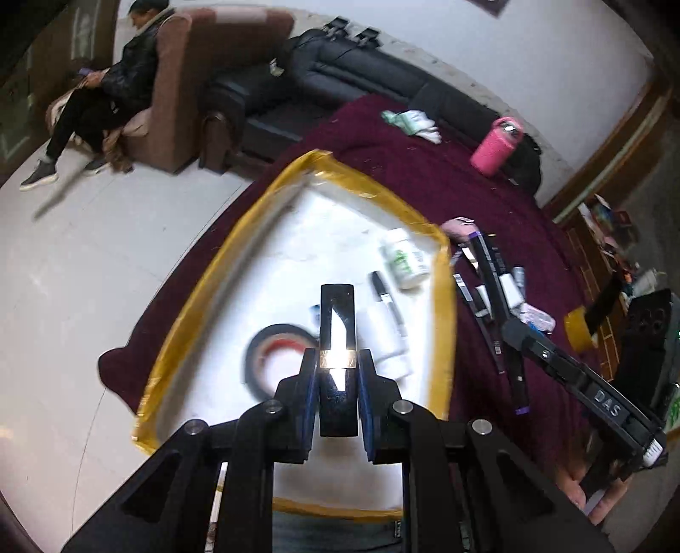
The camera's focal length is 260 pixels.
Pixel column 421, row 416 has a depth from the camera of 71 mm.
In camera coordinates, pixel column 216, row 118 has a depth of 990 mm.
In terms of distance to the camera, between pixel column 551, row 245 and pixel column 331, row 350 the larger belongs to pixel column 551, row 245.
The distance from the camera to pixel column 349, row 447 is 166 mm.
